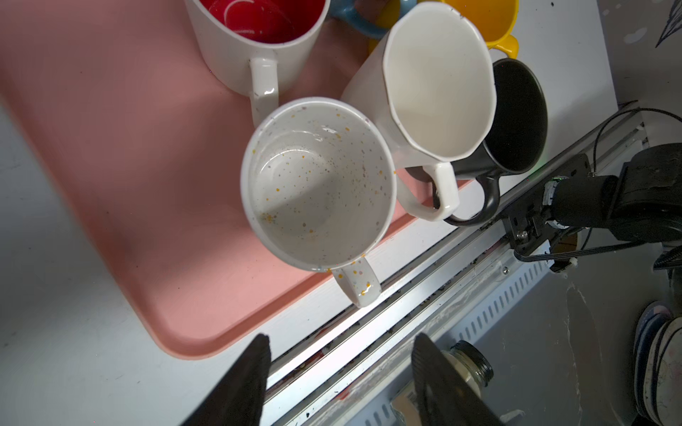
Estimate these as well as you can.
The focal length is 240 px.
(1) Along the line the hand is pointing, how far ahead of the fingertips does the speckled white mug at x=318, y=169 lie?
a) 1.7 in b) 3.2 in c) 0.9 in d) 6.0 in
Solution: d
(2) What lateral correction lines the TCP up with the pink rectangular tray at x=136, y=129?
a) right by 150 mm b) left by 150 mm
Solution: b
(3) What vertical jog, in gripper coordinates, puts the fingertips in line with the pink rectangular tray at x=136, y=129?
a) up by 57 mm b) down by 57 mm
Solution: a
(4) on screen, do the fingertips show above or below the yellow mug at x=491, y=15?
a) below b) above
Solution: a
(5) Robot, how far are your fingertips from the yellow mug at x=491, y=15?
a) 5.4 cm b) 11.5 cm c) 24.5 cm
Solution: c
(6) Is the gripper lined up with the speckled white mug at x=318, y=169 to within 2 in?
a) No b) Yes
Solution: b
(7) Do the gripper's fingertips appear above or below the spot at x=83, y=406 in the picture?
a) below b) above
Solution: b
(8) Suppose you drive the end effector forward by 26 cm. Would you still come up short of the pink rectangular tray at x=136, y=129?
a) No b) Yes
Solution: a
